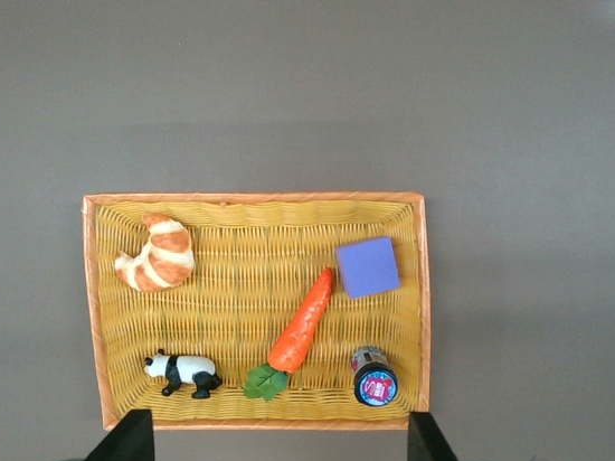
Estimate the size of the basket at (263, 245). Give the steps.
Physical span ≈ 39.6 cm
Opposite edges: (90, 311), (429, 311)
Span in the image = 429 - 90 = 339 px
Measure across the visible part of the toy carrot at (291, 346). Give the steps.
Physical span ≈ 15.8 cm
Opposite edges: (254, 398), (330, 293)
Span in the image = √((330 - 254)² + (398 - 293)²) = 130 px
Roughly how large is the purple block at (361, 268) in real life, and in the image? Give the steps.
Physical span ≈ 6.4 cm
Opposite edges: (340, 273), (395, 261)
Span in the image = √((395 - 340)² + (273 - 261)²) = 56 px
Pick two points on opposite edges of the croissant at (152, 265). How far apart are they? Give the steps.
Physical span ≈ 9.7 cm
Opposite edges: (137, 290), (180, 224)
Span in the image = √((180 - 137)² + (290 - 224)²) = 79 px
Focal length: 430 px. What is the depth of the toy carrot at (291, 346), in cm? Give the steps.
Depth = focal length × physical span / span in the image = 430 × 15.8 / 130 = 52.3 cm
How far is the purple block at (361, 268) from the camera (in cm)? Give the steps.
Depth = focal length × physical span / span in the image = 430 × 6.4 / 56 = 49.1 cm
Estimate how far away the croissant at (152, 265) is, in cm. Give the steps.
Depth = focal length × physical span / span in the image = 430 × 9.7 / 79 = 52.8 cm
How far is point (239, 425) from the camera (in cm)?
51.7
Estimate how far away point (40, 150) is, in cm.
54.8
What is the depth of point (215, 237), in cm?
55.8
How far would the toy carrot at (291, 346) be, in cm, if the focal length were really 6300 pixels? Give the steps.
Depth = focal length × physical span / span in the image = 6300 × 15.8 / 130 = 765.7 cm
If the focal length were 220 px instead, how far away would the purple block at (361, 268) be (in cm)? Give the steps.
Depth = focal length × physical span / span in the image = 220 × 6.4 / 56 = 25.1 cm
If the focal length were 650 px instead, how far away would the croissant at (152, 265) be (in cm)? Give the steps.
Depth = focal length × physical span / span in the image = 650 × 9.7 / 79 = 79.8 cm
